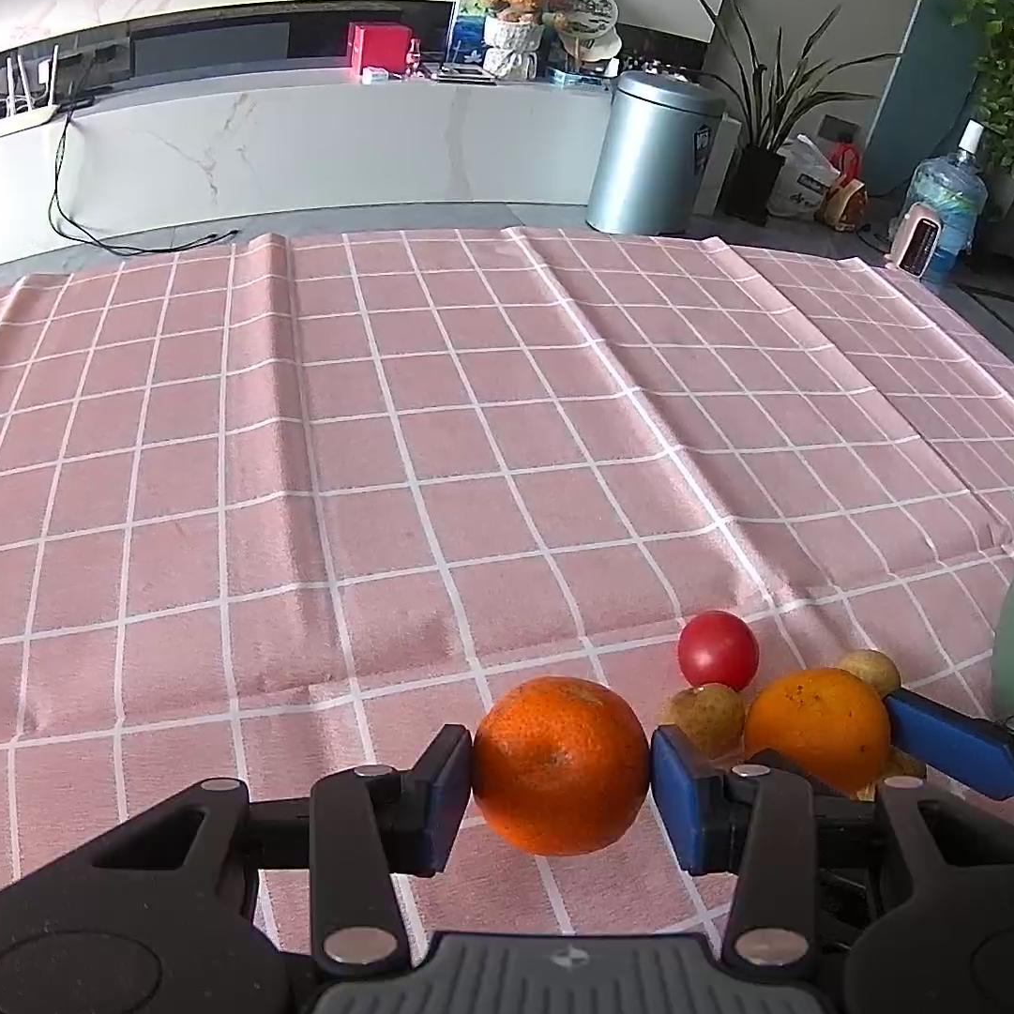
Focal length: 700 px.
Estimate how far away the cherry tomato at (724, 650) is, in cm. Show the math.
Actual size ~ 2.7 cm
Edge pixels: (677, 646), (758, 653)
Apparent size = sqrt((758 - 677)**2 + (653 - 646)**2) = 81 px
Depth = focal length * actual size / apparent size = 700 * 2.7 / 81 = 23.3 cm
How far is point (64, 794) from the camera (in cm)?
16.0
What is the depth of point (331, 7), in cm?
119.9
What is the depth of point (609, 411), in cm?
32.9
